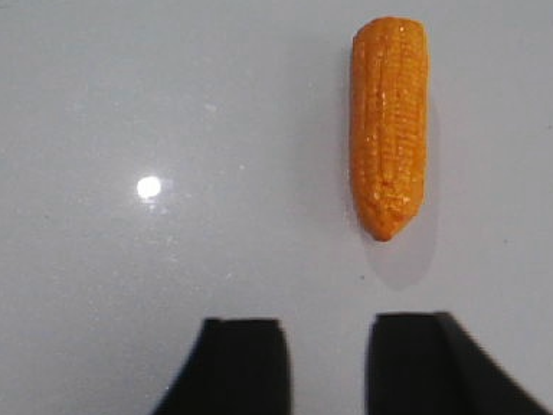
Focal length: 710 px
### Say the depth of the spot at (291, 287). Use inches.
Somewhere near 14.0 in.

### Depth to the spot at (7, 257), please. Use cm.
36.5 cm.

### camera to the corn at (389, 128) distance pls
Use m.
Maybe 0.359 m.

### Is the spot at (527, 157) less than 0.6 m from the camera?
yes

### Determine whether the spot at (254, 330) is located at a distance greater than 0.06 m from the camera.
yes

